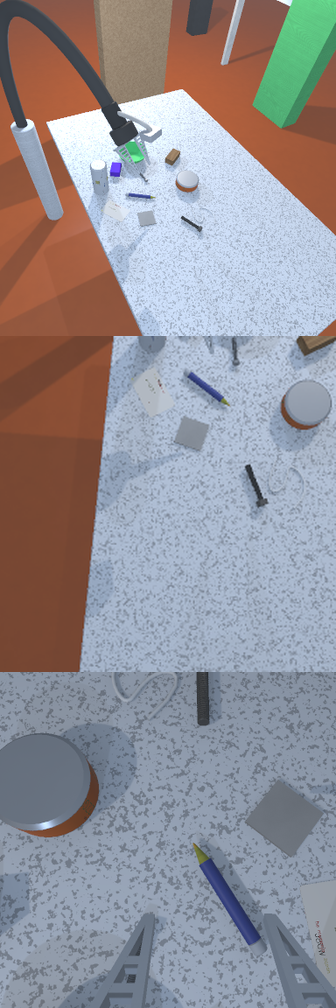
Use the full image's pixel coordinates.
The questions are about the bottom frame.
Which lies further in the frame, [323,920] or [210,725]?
[210,725]

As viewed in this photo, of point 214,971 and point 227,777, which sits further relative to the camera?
point 227,777

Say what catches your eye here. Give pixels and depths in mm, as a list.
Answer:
- bolt (202,698): 270 mm
- tile (284,818): 256 mm
- can (41,785): 237 mm
- marker (230,903): 234 mm

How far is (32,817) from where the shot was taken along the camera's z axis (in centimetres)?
23.2

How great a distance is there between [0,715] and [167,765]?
171 millimetres

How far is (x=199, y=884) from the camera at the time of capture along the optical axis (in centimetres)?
25.1

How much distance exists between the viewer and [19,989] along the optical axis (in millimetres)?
241

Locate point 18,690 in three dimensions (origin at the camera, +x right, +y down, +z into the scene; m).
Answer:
(-0.147, -0.148, 0.295)

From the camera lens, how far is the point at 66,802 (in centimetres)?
23.3

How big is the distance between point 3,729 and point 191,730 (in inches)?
7.14

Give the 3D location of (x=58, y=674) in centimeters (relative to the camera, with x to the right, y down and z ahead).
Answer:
(-11.0, -16.8, 29.7)

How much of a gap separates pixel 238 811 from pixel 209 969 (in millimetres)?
141

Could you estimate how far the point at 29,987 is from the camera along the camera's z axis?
0.241 m

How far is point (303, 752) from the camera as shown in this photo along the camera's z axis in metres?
0.271

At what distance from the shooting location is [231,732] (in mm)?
278

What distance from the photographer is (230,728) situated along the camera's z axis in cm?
27.9

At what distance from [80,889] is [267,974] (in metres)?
0.175
